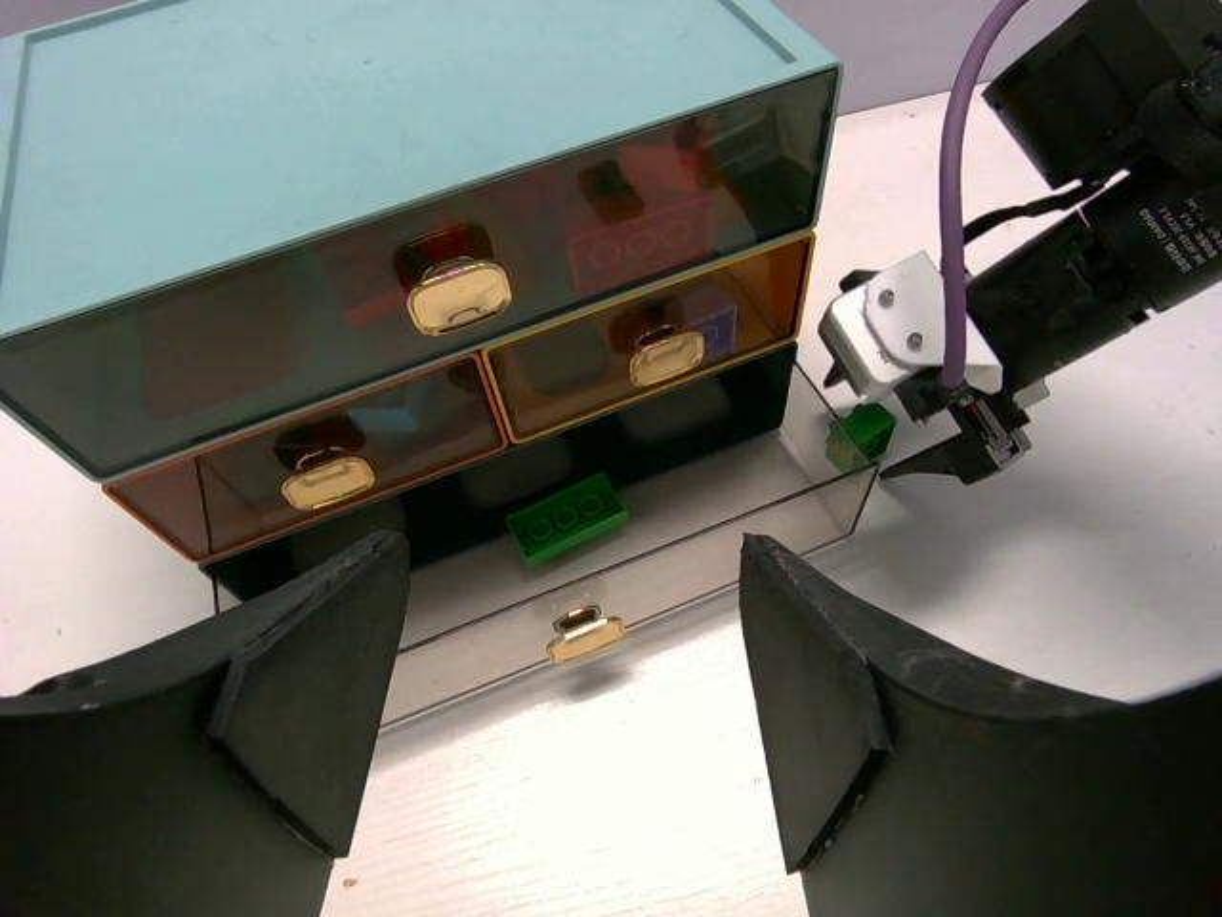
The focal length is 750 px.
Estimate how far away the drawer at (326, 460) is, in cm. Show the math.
Real size ≈ 15.9 cm
Endpoints: (148, 524), (490, 403)
Apparent size = √((490 − 148)² + (524 − 403)²) = 363 px
Depth = focal length × real size ÷ apparent size = 750 × 15.9 ÷ 363 = 32.9 cm
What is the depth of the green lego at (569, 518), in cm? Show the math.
Real size ≈ 6.4 cm
Endpoints: (518, 543), (618, 495)
Apparent size = √((618 − 518)² + (543 − 495)²) = 111 px
Depth = focal length × real size ÷ apparent size = 750 × 6.4 ÷ 111 = 43.2 cm
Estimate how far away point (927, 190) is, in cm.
59.3
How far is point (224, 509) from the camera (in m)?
0.341
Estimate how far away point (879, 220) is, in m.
0.578
